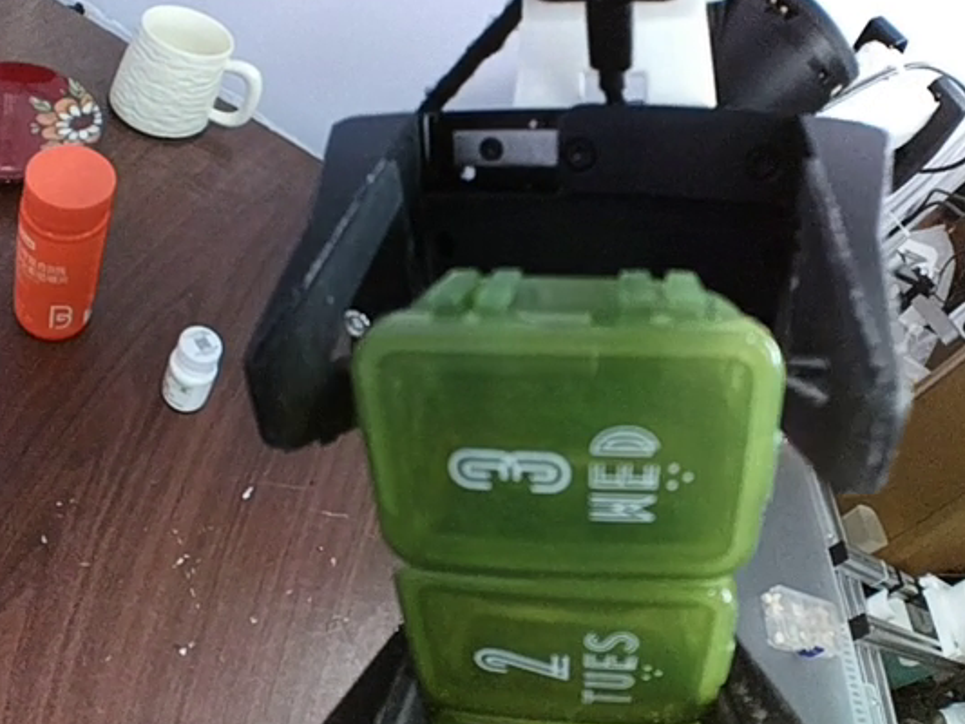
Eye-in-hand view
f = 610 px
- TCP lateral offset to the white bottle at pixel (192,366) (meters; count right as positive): -0.205
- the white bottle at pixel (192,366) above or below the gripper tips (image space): above
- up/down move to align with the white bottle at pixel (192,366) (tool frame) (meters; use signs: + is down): 0.049
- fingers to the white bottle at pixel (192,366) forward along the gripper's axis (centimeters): 19.8
